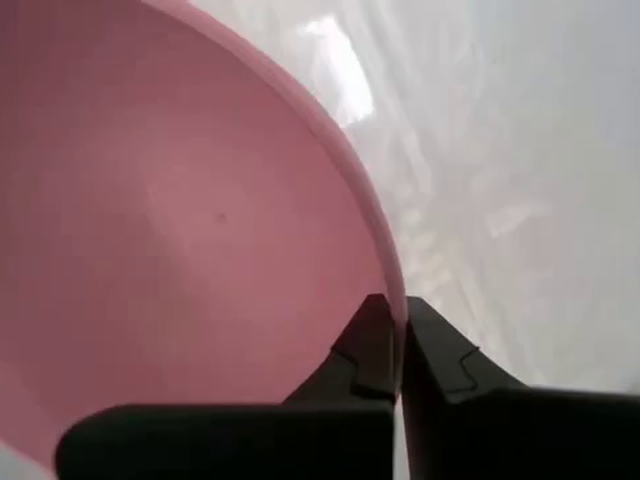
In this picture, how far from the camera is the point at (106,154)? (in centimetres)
Approximately 13.3 cm.
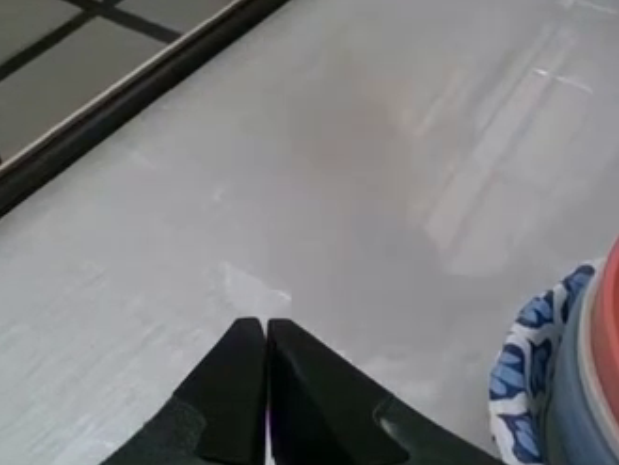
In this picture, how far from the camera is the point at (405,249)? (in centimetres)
Approximately 39.5 cm.
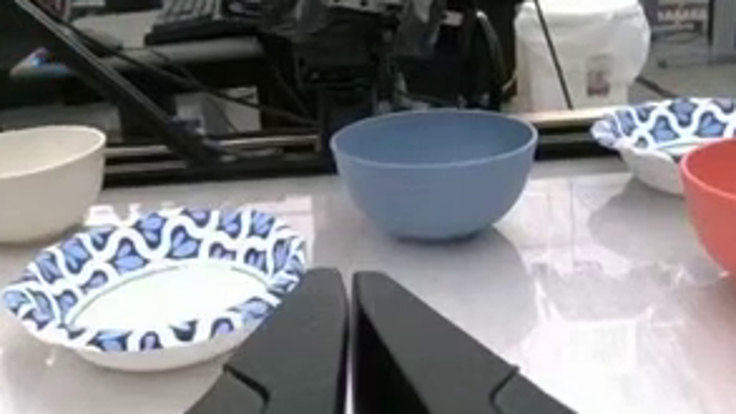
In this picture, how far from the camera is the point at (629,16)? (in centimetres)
Approximately 338.5 cm.
